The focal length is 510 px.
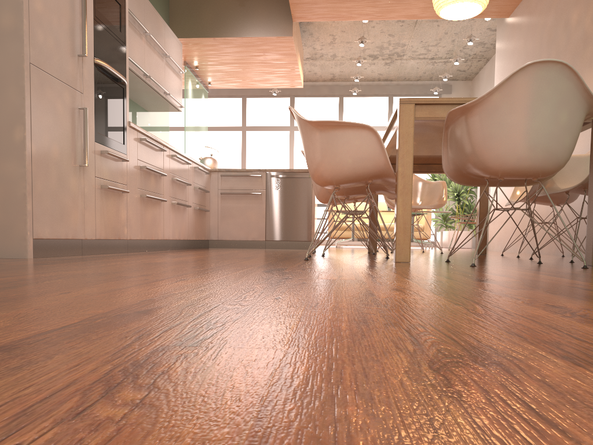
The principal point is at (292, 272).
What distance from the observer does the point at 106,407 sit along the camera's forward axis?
32 centimetres

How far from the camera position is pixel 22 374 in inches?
15.3

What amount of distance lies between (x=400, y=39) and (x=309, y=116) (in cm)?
281

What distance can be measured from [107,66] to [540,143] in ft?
8.01

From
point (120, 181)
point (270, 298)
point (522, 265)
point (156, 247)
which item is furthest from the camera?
point (156, 247)

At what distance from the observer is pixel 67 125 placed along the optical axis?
2.69 m

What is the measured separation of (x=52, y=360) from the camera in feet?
1.42

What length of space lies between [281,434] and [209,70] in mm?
8114

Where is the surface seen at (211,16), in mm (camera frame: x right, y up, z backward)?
(-1019, 3194, -6389)

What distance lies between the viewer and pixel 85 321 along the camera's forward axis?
2.10 feet

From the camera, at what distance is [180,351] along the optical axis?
0.48m

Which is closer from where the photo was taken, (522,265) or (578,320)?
(578,320)

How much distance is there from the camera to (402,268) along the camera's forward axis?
6.58 feet

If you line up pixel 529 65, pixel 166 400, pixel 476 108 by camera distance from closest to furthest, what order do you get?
1. pixel 166 400
2. pixel 529 65
3. pixel 476 108

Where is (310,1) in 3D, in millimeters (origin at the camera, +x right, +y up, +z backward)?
(204, 3052, -5766)

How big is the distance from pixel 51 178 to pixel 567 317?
247 cm

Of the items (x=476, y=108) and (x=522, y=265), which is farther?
(x=522, y=265)

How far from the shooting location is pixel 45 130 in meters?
2.49

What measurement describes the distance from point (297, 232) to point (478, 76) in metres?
6.47

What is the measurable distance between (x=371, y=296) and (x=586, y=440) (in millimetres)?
694

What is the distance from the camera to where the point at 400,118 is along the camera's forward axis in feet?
8.28

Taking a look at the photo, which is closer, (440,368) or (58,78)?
(440,368)

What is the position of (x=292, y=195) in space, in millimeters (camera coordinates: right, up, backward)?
(-6, 858, -5729)
